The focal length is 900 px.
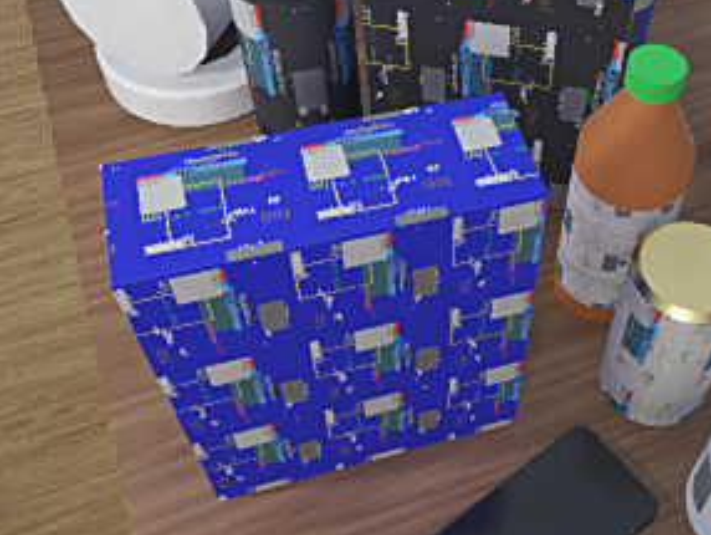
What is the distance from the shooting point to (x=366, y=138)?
15.30 inches

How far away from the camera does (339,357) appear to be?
427 millimetres

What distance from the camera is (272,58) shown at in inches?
22.75

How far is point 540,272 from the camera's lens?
1.953 ft

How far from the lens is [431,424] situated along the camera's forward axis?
0.506 m

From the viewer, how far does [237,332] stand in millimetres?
393

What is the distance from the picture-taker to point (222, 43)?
2.235 feet
